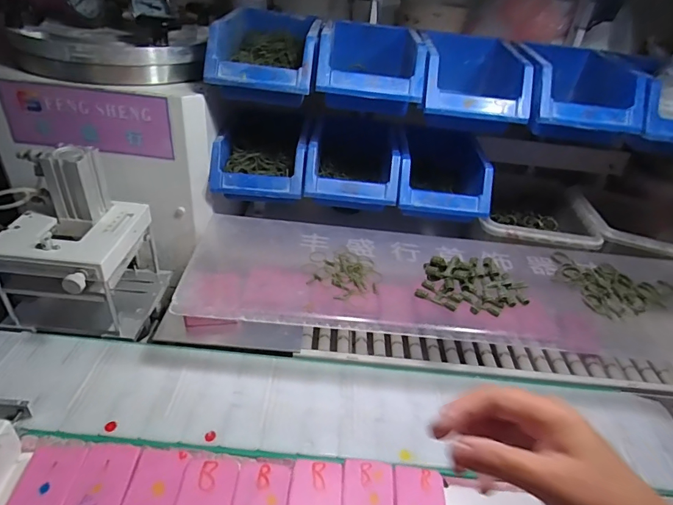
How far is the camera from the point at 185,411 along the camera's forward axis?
435 mm

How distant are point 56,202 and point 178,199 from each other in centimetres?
13.8

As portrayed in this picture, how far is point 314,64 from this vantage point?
0.490 meters

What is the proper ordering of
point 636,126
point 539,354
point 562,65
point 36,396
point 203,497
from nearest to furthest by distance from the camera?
point 203,497 → point 36,396 → point 636,126 → point 539,354 → point 562,65

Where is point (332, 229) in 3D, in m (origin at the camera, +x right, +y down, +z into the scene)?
(-0.005, -0.031, 0.566)

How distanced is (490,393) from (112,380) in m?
0.384

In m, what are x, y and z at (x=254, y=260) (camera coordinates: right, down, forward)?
(-0.094, 0.010, 0.491)

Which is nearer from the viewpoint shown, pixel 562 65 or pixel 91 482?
pixel 91 482

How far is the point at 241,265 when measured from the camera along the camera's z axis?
48.3cm

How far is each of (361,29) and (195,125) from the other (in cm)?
28.1

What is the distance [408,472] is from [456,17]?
687 mm

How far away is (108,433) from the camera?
1.340 feet

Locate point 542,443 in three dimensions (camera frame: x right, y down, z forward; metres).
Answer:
(0.127, 0.118, 0.265)

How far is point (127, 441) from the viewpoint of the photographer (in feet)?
1.319

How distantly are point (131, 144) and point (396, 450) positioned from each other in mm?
466

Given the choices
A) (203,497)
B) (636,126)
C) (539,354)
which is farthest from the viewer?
(539,354)

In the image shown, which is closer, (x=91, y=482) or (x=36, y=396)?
(x=91, y=482)

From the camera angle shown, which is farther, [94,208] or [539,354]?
[539,354]

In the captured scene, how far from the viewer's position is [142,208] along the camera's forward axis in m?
0.538

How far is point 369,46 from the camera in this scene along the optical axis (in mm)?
620

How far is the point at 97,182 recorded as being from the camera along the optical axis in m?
0.505

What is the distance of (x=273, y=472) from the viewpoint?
0.381m

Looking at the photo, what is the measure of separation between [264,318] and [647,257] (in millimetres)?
543
